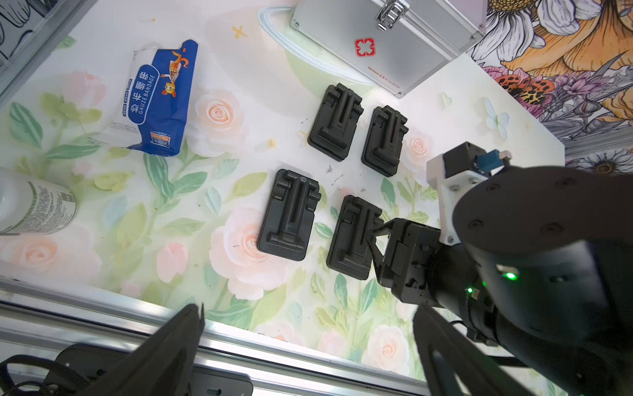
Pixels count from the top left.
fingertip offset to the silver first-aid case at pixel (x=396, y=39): right: 138 mm; up: 131 mm; forward: 352 mm
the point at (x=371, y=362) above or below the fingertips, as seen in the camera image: below
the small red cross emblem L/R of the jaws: right
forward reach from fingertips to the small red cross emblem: 377 mm
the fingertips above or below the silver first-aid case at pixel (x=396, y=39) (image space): below
